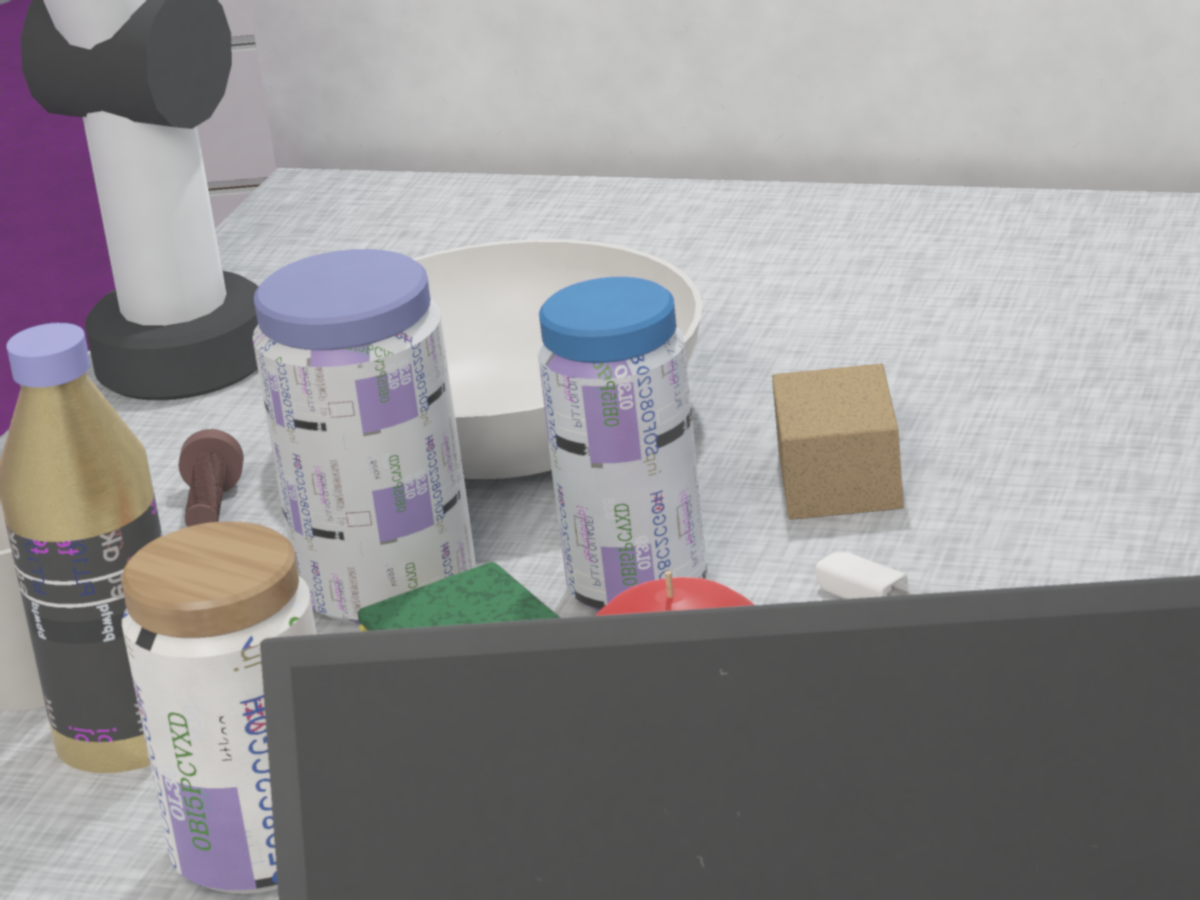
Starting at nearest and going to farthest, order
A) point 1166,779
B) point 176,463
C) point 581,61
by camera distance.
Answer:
point 1166,779 < point 176,463 < point 581,61

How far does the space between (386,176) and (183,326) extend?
0.922ft

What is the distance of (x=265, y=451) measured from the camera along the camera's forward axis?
4.860 feet

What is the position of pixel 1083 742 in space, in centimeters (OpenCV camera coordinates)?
(14.3, 8.7, 90.2)

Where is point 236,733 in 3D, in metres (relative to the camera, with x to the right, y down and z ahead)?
(-0.133, 0.103, 1.110)

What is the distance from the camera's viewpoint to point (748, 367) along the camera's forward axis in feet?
4.950

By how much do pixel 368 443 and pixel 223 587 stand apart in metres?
0.188

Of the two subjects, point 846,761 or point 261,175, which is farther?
point 261,175

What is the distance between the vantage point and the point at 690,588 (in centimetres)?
116.6

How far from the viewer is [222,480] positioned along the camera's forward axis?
4.662 ft

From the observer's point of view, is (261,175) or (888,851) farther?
(261,175)

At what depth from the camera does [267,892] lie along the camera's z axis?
1149mm

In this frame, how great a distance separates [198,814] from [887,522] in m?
0.371

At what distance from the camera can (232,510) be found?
4.690 feet

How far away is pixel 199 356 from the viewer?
5.027 ft

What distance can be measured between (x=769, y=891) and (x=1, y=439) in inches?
28.35

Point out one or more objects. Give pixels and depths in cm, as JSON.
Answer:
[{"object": "jar", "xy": [620, 437], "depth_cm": 125.7}]

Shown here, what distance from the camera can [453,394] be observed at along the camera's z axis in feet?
4.932
